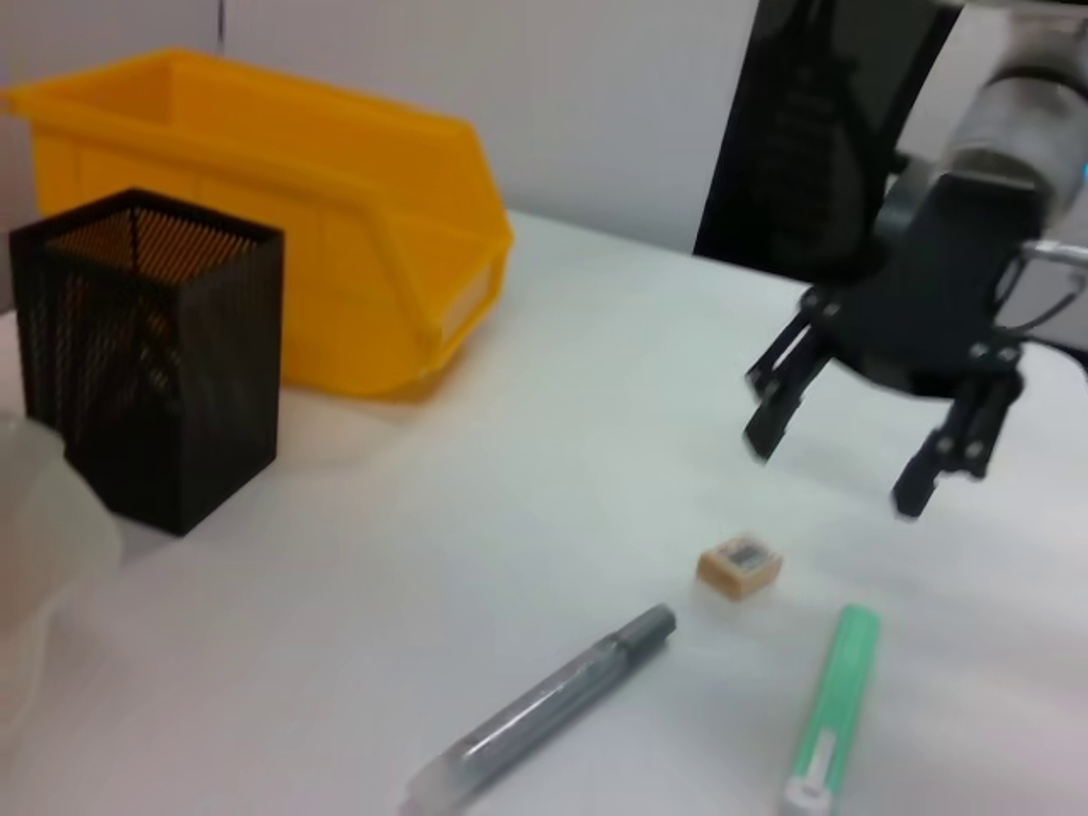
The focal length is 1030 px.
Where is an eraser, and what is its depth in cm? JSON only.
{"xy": [740, 566], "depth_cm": 43.0}
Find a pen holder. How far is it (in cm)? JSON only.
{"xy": [145, 349], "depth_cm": 36.9}
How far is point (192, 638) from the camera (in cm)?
36.1
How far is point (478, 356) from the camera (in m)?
0.587
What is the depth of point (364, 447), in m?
0.484
